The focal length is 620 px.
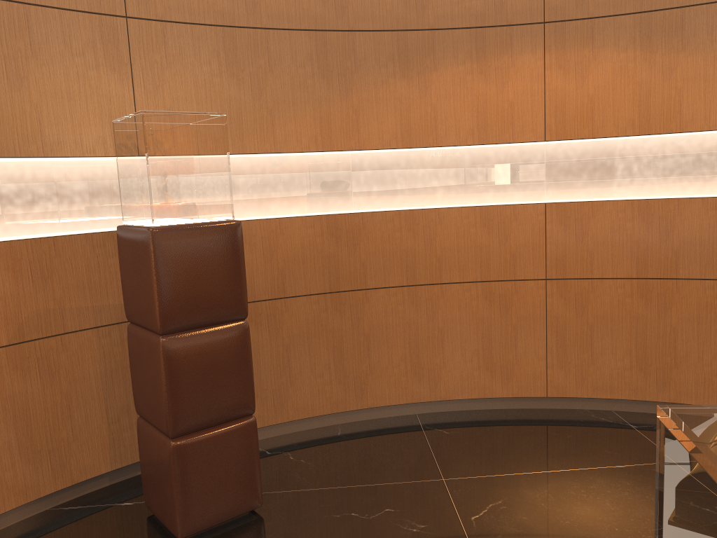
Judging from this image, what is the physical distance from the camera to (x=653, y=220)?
398cm

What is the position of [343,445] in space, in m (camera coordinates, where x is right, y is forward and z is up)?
(-0.10, 3.94, -1.12)

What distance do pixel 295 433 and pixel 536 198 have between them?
225 centimetres

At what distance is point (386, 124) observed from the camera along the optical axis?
405 centimetres

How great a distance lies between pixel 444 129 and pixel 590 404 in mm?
2150

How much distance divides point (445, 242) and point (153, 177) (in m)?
2.11

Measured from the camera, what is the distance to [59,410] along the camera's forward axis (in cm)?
328

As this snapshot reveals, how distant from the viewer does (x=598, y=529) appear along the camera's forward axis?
2878 millimetres

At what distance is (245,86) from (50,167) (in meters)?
1.21

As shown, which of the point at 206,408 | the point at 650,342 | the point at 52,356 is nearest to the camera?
the point at 206,408

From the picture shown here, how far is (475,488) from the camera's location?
3.32 meters

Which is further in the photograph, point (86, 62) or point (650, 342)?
point (650, 342)

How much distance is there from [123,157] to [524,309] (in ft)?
8.96

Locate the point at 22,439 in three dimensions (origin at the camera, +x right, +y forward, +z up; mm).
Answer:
(-1705, 3153, -866)

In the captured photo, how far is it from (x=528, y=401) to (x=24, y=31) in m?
3.78

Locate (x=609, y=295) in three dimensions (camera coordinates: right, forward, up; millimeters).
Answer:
(1671, 4132, -179)

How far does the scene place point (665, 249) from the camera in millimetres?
3979

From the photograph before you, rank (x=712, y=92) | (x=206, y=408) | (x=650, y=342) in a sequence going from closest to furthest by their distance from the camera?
(x=206, y=408) → (x=712, y=92) → (x=650, y=342)

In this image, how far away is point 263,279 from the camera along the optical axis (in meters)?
3.93

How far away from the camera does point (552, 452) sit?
3692 millimetres

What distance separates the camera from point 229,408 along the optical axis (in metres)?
2.99

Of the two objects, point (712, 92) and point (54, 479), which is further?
point (712, 92)

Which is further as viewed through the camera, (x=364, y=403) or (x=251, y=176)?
(x=364, y=403)
